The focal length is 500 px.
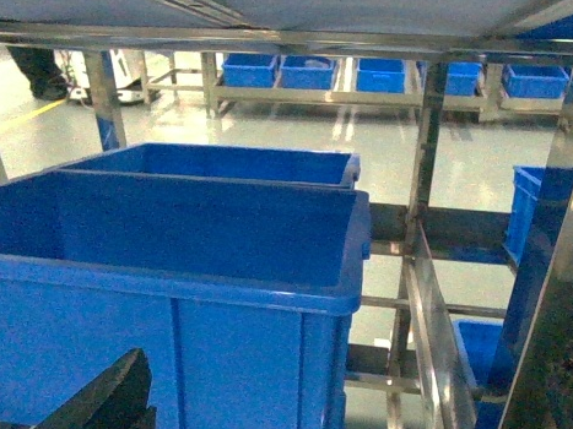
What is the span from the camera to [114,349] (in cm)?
40.0

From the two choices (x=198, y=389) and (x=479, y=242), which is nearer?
(x=198, y=389)

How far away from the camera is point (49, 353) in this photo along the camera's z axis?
1.368ft

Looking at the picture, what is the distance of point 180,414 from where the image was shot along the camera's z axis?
40.7 cm

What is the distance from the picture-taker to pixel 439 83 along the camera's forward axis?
0.92 m

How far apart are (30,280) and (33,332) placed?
0.195 ft

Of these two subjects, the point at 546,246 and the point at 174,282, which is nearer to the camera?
the point at 546,246

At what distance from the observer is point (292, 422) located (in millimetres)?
392

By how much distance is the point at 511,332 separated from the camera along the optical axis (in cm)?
27.1

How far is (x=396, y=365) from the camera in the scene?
1.17 m

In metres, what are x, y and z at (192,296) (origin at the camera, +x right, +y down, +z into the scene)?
(-0.067, 0.059, 0.356)

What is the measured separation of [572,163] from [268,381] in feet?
0.88

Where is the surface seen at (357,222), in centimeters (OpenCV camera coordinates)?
(7.6, 0.9, 52.4)

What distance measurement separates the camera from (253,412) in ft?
1.30

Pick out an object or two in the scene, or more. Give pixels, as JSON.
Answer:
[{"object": "shelf", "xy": [279, 10]}]

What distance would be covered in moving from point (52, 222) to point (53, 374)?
37.0 cm

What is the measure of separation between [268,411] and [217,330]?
0.269 ft

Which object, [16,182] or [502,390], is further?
[16,182]
